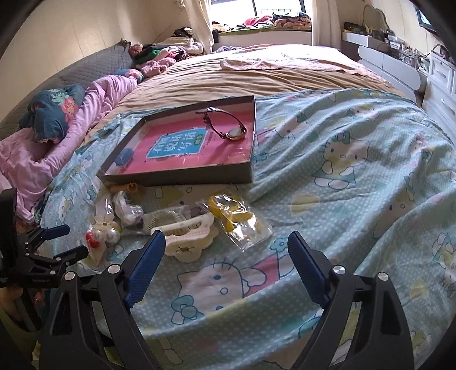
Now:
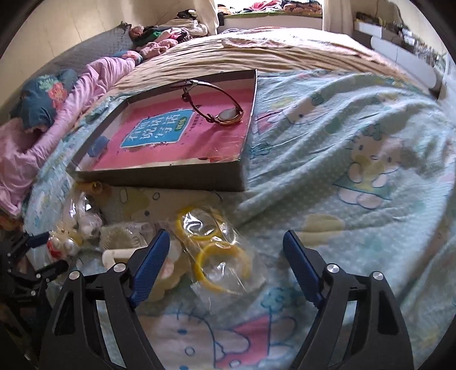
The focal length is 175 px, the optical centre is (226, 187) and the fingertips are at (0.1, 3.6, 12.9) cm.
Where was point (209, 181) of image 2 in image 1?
[227, 178]
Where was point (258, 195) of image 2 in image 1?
[262, 184]
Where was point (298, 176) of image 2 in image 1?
[286, 170]
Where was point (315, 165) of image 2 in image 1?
[297, 164]
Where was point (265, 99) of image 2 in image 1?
[262, 119]
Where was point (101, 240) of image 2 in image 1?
[145, 224]
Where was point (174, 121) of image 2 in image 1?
[192, 137]
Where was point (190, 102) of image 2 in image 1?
[210, 124]
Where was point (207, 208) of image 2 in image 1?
[228, 193]
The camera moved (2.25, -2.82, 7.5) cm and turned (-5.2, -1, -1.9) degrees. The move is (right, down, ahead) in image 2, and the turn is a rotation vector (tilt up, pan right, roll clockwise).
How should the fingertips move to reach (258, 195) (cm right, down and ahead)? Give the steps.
In image 1: (262, 184)
Lens distortion: small
Corrected for the turn = (262, 184) rotated by (5.2, 1, 1.9) degrees = (266, 169)
Parallax in y = 169 - 195 = -26 px
Pixels from centre = 169 - 187 = -18 px
Depth = (focal length * move down - pixels from centre * move ahead) / parallax = (175 * (-2.82) - (-18) * 7.5) / (-26) = (-493.5 - (-135)) / (-26) = -358.5 / (-26) = 13.8 cm
Right of the camera = (x - centre x) * depth / focal length = (258 - 226) * 13.8 / 175 = 2.5 cm
Down from the camera = (y - centre y) * depth / focal length = (195 - 187) * 13.8 / 175 = 0.6 cm
Offset = (right, down, depth) - fingertips = (2.5, 0.6, 13.8) - (0.1, 3.6, 12.9) = (2.4, -3.0, 0.9) cm
Is that point where the fingertips would close? no
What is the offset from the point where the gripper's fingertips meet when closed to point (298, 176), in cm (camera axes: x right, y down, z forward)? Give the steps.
In image 1: (286, 170)
Lens distortion: small
Corrected for the turn = (286, 170) rotated by (5.2, 1, 1.9) degrees = (291, 156)
Parallax in y = 156 - 176 = -20 px
Pixels from centre = 156 - 187 = -31 px
Depth = (focal length * move down - pixels from centre * move ahead) / parallax = (175 * (-2.82) - (-31) * 7.5) / (-20) = (-493.5 - (-232.5)) / (-20) = -261 / (-20) = 13.1 cm
Right of the camera ~ 5.7 cm
Down from the camera ~ -0.9 cm
Offset = (right, down, depth) - fingertips = (5.7, -0.9, 13.1) - (0.1, 3.6, 12.9) = (5.6, -4.5, 0.2) cm
Is that point where the fingertips would close? no
